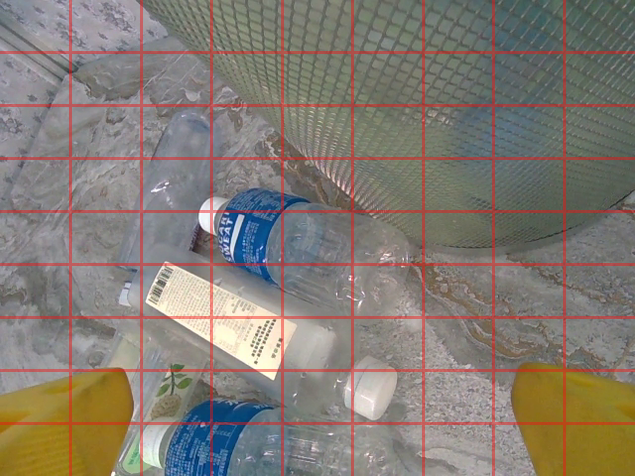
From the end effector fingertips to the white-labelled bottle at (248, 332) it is 143 mm.
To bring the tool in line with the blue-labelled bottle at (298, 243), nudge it left.
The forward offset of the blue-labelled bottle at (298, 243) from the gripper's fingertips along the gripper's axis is 142 mm.
